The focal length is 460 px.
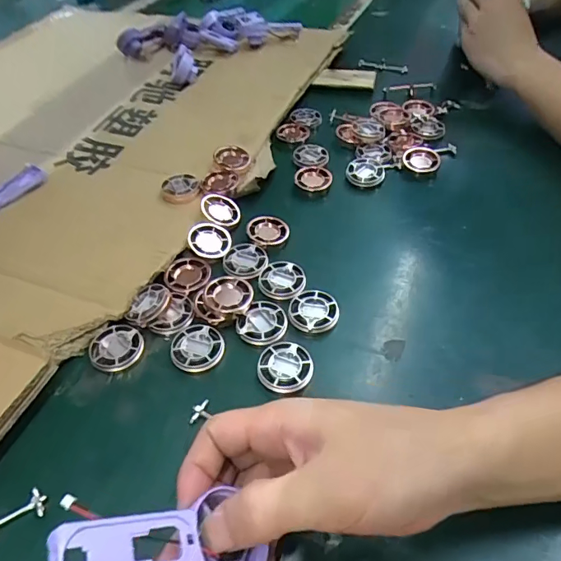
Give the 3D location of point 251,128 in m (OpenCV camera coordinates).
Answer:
(-0.034, -0.179, 0.547)

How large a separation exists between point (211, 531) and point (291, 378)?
145 millimetres

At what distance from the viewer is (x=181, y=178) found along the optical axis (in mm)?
474

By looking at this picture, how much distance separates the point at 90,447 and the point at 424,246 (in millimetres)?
321

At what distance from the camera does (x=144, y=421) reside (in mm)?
315

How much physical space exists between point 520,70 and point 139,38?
0.520m

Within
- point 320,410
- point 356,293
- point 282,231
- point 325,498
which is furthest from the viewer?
point 282,231

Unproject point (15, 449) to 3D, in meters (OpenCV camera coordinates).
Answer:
(-0.176, 0.112, 0.308)

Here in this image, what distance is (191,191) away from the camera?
0.463 m

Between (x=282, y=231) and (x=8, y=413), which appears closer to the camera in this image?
(x=8, y=413)

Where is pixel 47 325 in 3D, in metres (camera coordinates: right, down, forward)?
(-0.182, 0.035, 0.362)

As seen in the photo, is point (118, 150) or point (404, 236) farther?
point (118, 150)

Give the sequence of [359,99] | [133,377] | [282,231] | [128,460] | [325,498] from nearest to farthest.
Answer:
[325,498] → [128,460] → [133,377] → [282,231] → [359,99]

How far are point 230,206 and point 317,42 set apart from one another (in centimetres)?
37.6

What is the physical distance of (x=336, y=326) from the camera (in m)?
0.364

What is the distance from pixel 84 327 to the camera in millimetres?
363

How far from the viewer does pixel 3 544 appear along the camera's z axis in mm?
267

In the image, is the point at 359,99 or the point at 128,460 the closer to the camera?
the point at 128,460

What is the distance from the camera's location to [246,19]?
69.5 cm

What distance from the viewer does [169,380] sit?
339mm

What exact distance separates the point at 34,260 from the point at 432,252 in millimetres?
362

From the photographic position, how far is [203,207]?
0.444m

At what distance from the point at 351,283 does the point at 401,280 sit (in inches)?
1.69
